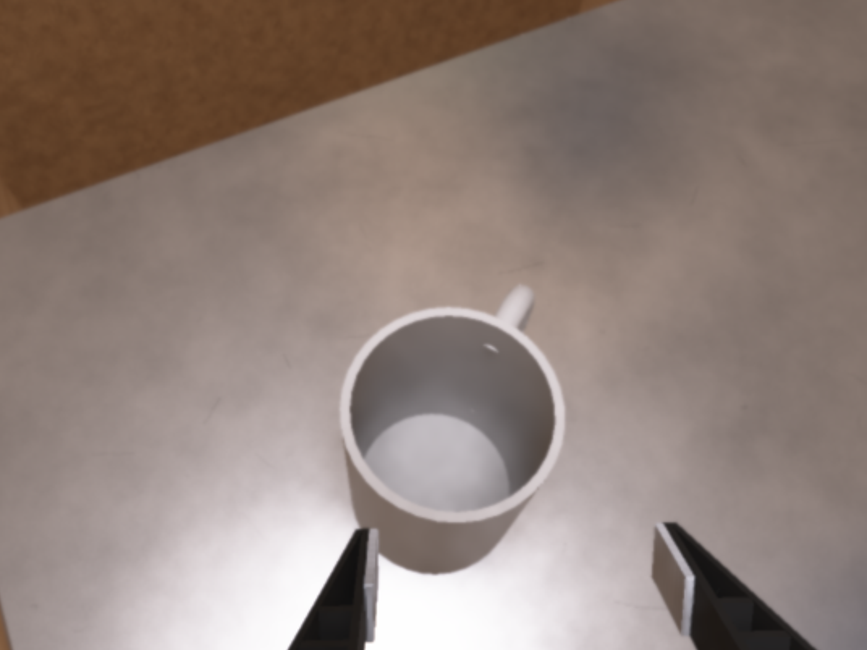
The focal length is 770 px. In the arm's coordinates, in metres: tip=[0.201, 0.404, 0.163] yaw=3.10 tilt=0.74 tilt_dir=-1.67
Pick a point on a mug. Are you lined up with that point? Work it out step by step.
Mug: pixel (448, 432)
Spot straight below the gripper: (452, 624)
Gap right in the image ≈ 0.001 m
Gap up in the image ≈ 0.079 m
Image right, in the arm's axes = (cos(yaw), sin(yaw)) = (cos(3.10), sin(3.10)) = (-0.999, 0.042)
Image up, in the arm's axes = (-sin(yaw), cos(yaw)) = (-0.042, -0.999)
Move = gap right × image right + gap up × image up = 0.001 × (-0.999, 0.042) + 0.079 × (-0.042, -0.999) = (-0.004, -0.079) m
Goal = tip + move = (0.201, 0.404) + (-0.004, -0.079) = (0.197, 0.325) m
Length of the move = √((-0.004)² + (-0.079)²) = 0.079 m
Lined up (within 0.02 m)? 0.079 ≥ 0.02, so no
